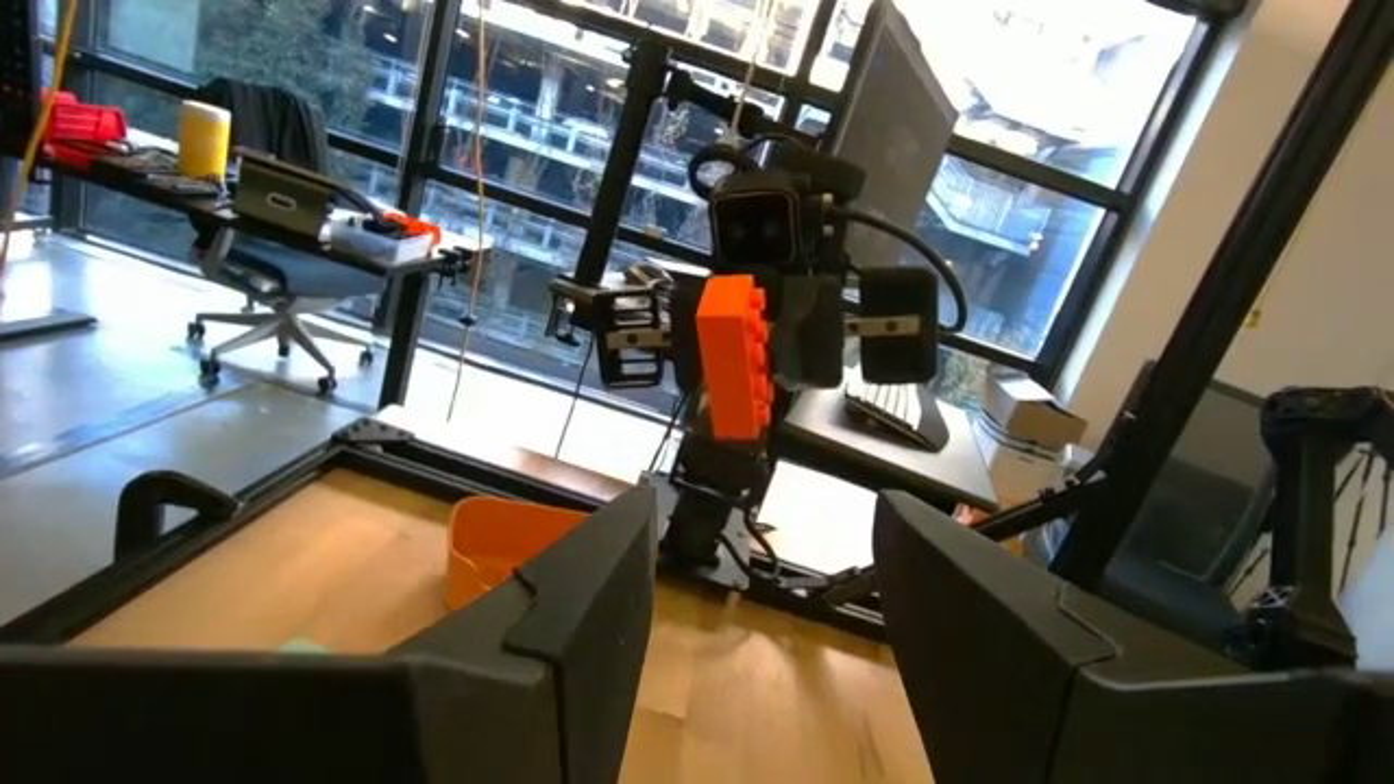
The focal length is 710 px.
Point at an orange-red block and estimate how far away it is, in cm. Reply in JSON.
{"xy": [732, 329], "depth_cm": 28.9}
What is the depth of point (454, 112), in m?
3.320
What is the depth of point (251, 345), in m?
2.896
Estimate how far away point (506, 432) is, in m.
2.756
